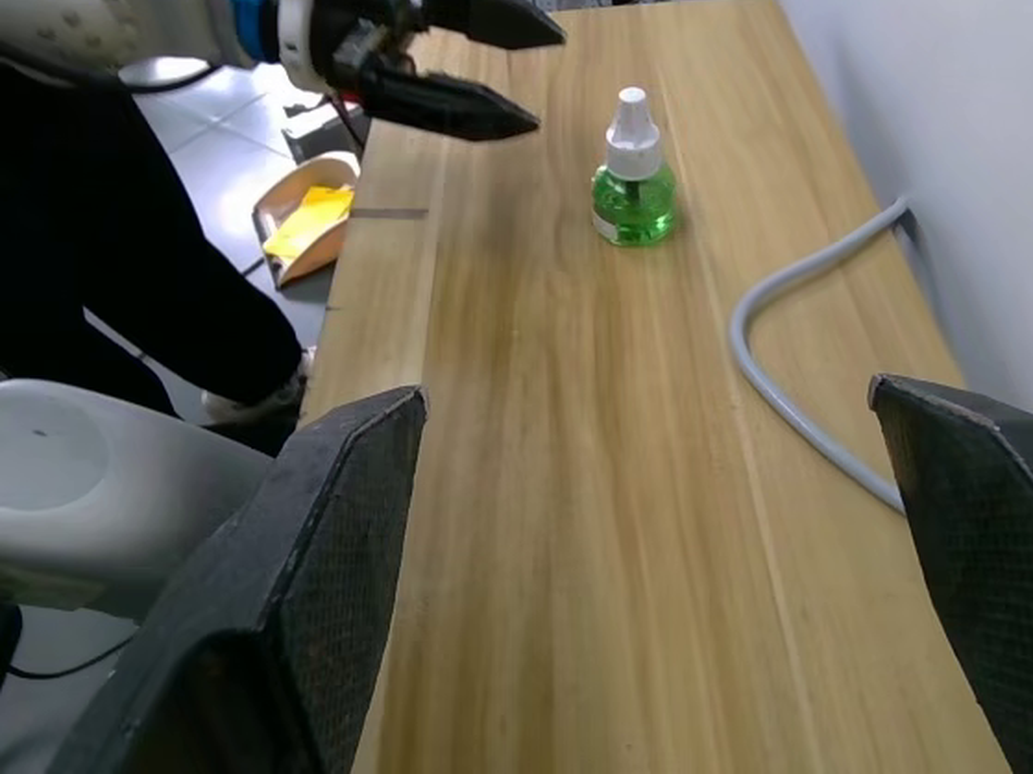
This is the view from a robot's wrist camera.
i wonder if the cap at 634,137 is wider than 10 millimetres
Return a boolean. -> true
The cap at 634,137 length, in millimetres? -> 44 millimetres or so.
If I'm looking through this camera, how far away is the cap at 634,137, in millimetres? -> Looks like 351 millimetres.
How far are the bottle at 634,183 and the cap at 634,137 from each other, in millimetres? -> 24 millimetres or so.
